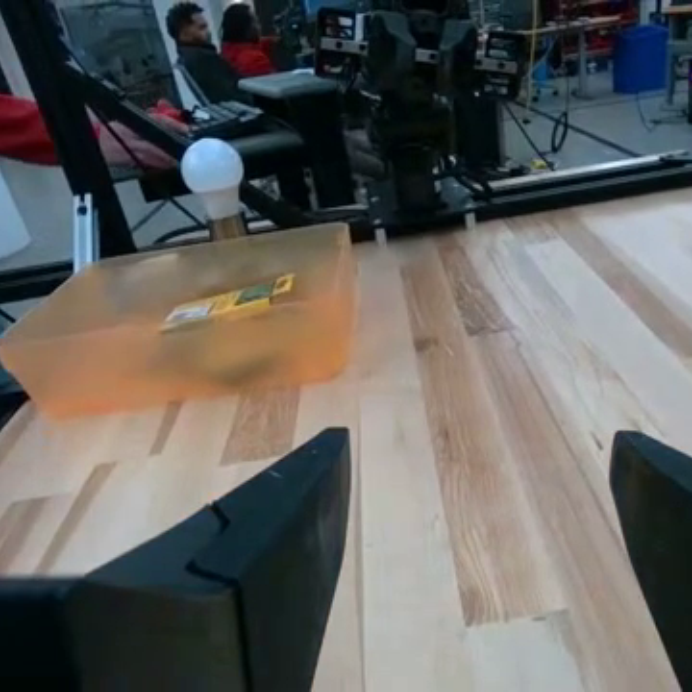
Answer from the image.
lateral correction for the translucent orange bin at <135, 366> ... left
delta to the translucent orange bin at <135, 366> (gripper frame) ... 0.221 m to the left, then 0.115 m down, then 0.321 m forward
